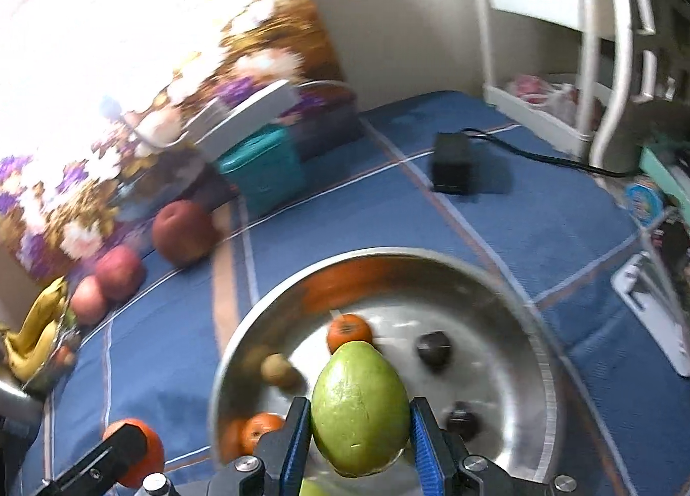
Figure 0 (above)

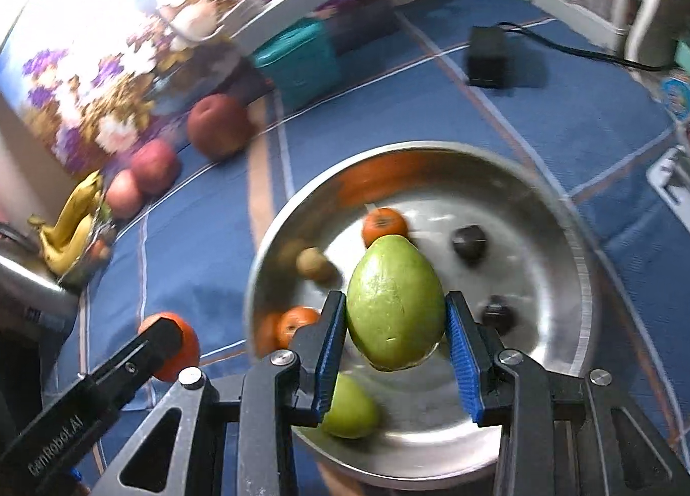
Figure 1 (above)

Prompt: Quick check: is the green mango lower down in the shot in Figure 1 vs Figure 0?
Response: no

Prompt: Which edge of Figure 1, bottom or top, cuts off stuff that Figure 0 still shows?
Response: top

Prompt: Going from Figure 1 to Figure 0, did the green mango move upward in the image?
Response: no

